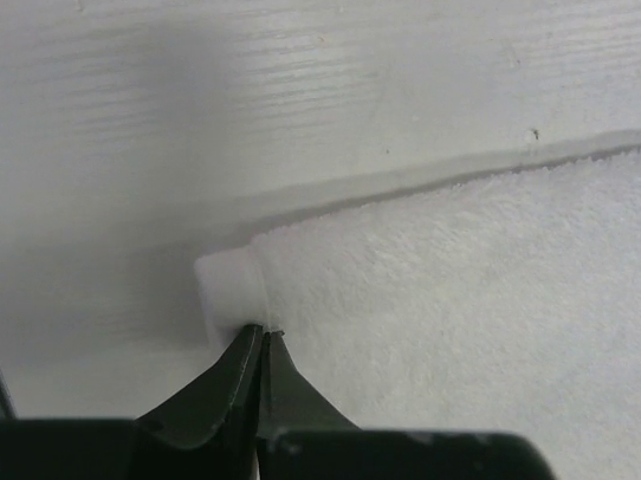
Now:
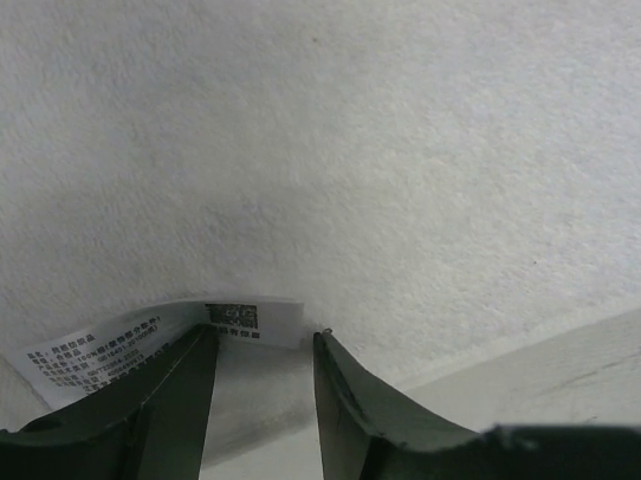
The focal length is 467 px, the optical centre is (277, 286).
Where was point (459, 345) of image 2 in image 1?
out of view
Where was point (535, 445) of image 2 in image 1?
on the gripper
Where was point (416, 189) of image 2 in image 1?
hidden
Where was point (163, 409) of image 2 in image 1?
on the gripper
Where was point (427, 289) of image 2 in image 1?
out of view
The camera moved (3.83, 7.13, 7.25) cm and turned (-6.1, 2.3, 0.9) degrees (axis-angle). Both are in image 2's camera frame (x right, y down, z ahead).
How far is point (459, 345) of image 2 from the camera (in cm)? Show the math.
In image 1: out of view, so can't triangulate
Depth ≈ 16.5 cm
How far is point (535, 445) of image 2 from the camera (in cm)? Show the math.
In image 1: it moves with the camera, so can't triangulate
Depth ≈ 3.2 cm
